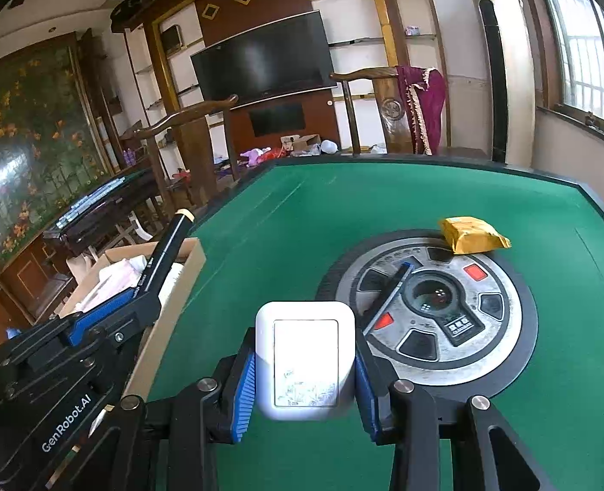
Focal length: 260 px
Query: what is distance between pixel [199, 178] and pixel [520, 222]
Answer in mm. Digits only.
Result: 961
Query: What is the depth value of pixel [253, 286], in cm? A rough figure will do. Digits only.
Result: 30
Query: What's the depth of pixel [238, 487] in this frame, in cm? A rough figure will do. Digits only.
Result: 12
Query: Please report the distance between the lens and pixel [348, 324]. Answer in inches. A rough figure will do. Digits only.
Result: 4
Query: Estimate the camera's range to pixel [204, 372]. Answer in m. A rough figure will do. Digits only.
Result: 0.21
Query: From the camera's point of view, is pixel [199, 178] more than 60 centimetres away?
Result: Yes.
